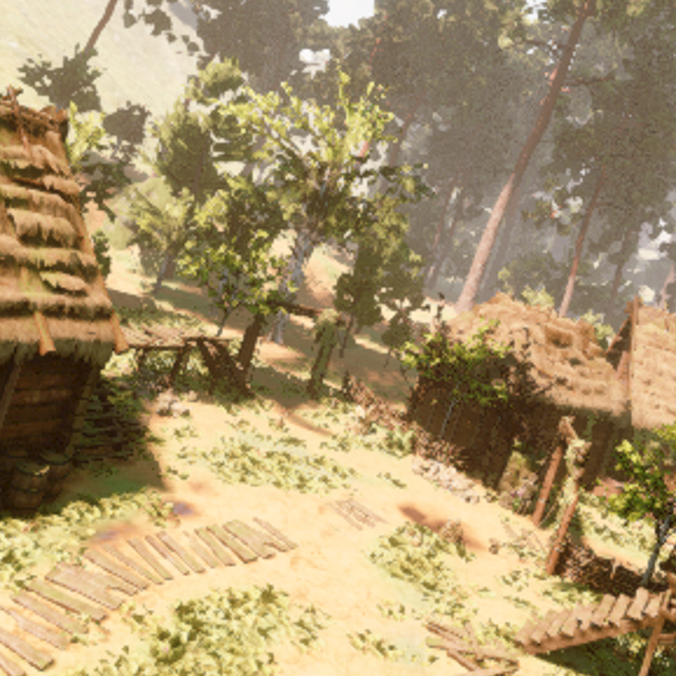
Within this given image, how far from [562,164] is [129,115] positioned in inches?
1512

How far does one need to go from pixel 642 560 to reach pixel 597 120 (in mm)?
52399

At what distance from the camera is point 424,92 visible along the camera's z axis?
72181mm

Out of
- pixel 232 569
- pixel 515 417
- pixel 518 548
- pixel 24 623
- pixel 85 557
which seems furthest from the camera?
pixel 515 417

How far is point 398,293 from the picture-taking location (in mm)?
50415

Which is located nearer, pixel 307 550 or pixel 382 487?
pixel 307 550

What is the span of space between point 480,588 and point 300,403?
12.9m

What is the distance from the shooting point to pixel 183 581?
16.0 meters

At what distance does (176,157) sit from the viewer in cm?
4619

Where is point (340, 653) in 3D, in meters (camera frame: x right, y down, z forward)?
(0.13, 5.80, 15.28)

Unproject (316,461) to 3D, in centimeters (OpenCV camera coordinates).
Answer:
(-55, 365, 2426)

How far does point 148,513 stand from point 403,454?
39.4ft

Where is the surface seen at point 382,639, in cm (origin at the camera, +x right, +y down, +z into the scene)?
(98, 591, 1620)

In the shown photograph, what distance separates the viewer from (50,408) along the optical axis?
17.6m

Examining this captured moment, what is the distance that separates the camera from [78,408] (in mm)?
17981

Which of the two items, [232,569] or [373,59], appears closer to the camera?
[232,569]

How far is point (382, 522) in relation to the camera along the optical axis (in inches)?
840

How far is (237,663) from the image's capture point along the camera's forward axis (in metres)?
14.1

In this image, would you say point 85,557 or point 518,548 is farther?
point 518,548

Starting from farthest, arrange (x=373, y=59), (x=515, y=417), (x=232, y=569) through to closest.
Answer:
(x=373, y=59)
(x=515, y=417)
(x=232, y=569)

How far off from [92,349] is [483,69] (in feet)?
213

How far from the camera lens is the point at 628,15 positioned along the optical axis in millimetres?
55200

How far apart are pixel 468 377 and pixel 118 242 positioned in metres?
28.7
